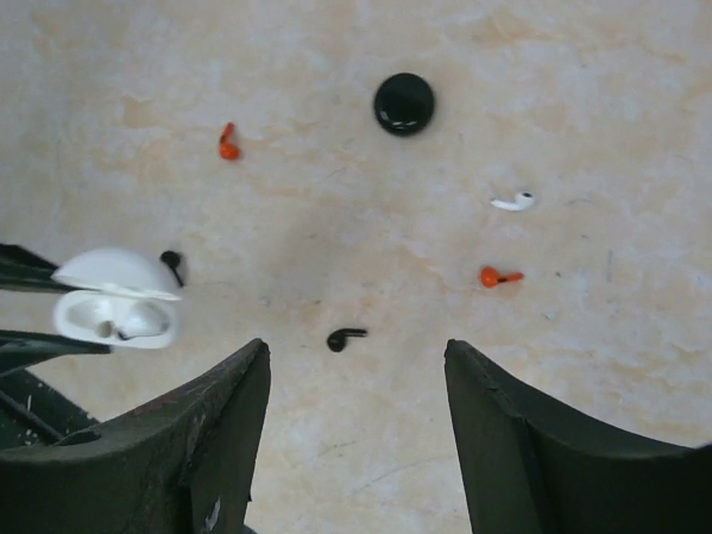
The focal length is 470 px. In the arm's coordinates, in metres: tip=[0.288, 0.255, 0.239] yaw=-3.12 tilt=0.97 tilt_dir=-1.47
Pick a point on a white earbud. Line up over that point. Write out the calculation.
White earbud: pixel (523, 200)
Spot straight below the gripper: (393, 336)
Error right in the picture ≈ 0.100 m
Error up in the picture ≈ 0.106 m
Picture right, in the arm's axes = (cos(yaw), sin(yaw)) = (cos(-3.12), sin(-3.12)) = (-1.000, -0.022)
Picture up, in the arm's axes = (-sin(yaw), cos(yaw)) = (0.022, -1.000)
Move = error right · picture right + error up · picture up = 0.100 · (-1.000, -0.022) + 0.106 · (0.022, -1.000) = (-0.098, -0.108) m
Target = tip + move = (0.288, 0.255) + (-0.098, -0.108) = (0.190, 0.147) m
Distance to move = √((-0.098)² + (-0.108)²) = 0.146 m
Lined up before moving (within 0.02 m)? 0.146 ≥ 0.02, so no
